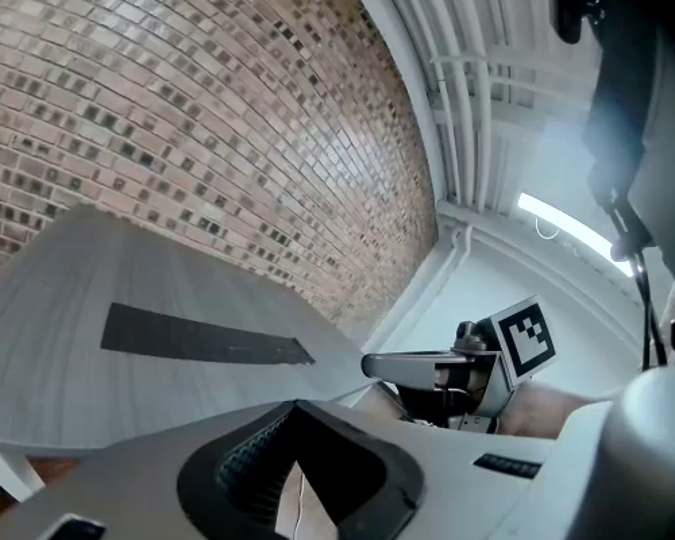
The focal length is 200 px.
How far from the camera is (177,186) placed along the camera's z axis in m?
0.59

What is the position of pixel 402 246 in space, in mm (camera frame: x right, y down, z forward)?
(714, -262, 2236)

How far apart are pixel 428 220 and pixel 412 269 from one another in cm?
70.6

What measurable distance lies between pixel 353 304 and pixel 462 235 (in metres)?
1.71

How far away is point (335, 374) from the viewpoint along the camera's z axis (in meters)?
0.53

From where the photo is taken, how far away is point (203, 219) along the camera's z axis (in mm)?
715

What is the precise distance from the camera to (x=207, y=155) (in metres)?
0.62

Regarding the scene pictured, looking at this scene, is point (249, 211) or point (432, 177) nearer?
point (249, 211)

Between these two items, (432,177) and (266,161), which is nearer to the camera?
(266,161)

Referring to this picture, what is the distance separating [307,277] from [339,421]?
1288 mm

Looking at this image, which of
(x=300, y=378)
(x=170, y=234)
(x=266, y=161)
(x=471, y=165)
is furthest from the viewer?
(x=471, y=165)

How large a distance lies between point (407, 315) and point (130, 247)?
2974 mm

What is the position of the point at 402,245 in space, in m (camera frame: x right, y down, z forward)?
(0.707, -0.274, 2.215)

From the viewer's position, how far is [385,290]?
8.116 ft

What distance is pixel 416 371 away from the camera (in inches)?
7.30

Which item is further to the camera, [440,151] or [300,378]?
[440,151]

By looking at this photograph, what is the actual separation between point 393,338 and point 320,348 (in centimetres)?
240.5

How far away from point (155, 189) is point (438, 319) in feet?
10.07

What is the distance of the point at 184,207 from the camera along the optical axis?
0.64m

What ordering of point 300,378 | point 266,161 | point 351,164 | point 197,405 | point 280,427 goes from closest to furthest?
point 280,427, point 197,405, point 300,378, point 266,161, point 351,164

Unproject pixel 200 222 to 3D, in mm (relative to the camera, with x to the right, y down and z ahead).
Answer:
(-549, -212, 711)

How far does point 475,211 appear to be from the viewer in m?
2.21

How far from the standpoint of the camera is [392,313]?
2.95 m
